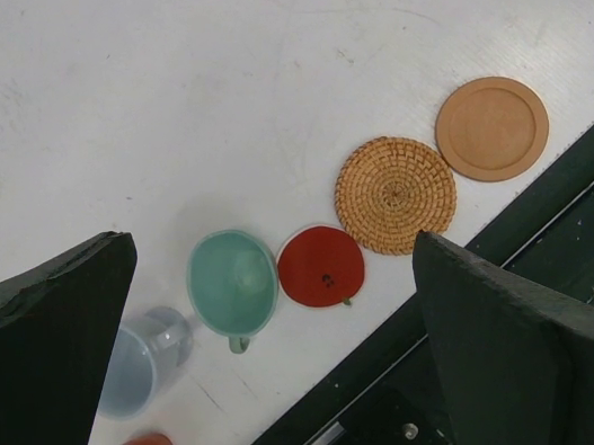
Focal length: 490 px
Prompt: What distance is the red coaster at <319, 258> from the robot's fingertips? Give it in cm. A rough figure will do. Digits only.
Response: 33

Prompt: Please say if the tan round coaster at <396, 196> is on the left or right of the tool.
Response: right

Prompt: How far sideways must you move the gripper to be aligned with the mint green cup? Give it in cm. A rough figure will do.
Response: 4 left

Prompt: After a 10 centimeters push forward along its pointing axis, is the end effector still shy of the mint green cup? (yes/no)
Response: Yes

